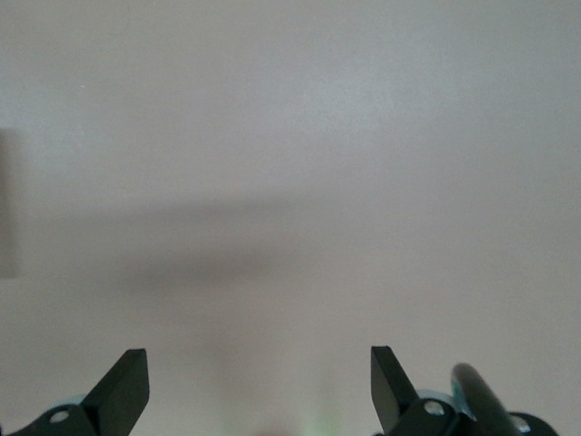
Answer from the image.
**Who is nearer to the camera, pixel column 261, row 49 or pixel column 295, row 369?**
pixel column 261, row 49

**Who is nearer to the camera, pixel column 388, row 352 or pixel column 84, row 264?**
pixel column 388, row 352

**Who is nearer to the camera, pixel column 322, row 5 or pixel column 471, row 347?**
pixel column 322, row 5

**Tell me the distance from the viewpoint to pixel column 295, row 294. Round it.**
26 in

